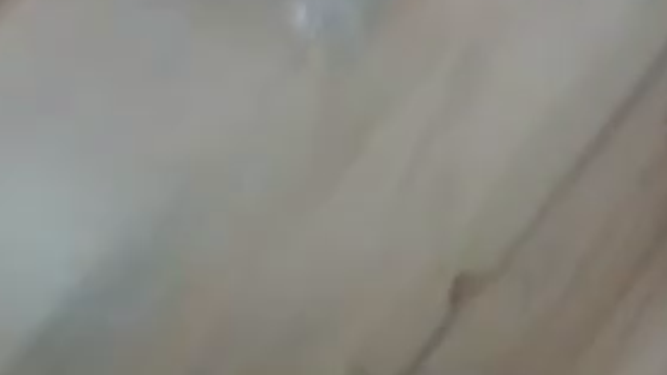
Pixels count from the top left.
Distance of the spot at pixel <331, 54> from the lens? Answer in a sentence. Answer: In this image, the depth of the spot at pixel <331, 54> is roughly 15.3cm.
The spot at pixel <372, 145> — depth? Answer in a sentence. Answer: Measured from the camera, the spot at pixel <372, 145> is 15.1cm away.
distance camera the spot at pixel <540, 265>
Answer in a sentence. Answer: The distance from the camera to the spot at pixel <540, 265> comes out to 15.4cm.
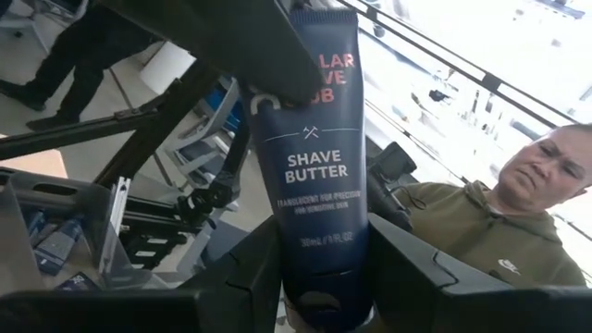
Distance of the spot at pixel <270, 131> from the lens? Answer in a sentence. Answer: In this image, the depth of the spot at pixel <270, 131> is roughly 8.5cm.
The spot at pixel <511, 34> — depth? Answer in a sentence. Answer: Measured from the camera, the spot at pixel <511, 34> is 220.9cm away.
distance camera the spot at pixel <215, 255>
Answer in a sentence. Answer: The distance from the camera to the spot at pixel <215, 255> comes out to 126.1cm.
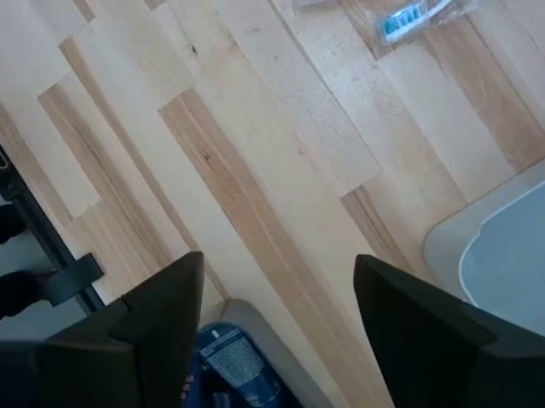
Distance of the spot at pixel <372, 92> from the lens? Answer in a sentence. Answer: In this image, the depth of the spot at pixel <372, 92> is roughly 31.4cm.
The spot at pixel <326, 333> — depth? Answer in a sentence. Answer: Measured from the camera, the spot at pixel <326, 333> is 32.4cm away.
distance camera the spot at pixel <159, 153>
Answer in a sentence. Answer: The distance from the camera to the spot at pixel <159, 153> comes out to 31.9cm.
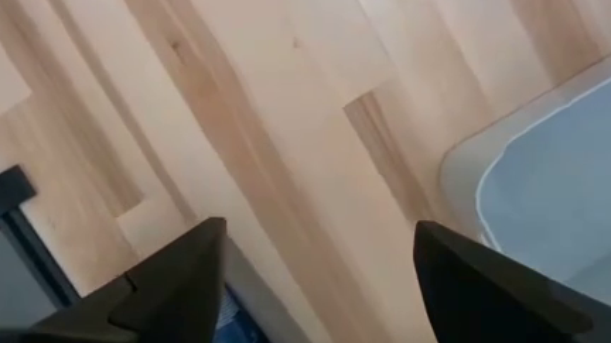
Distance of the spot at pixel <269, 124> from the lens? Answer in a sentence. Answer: In this image, the depth of the spot at pixel <269, 124> is roughly 31.0cm.
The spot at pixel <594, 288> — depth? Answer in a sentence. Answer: Measured from the camera, the spot at pixel <594, 288> is 32.0cm away.
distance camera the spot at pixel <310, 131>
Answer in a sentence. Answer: The distance from the camera to the spot at pixel <310, 131> comes out to 31.3cm.
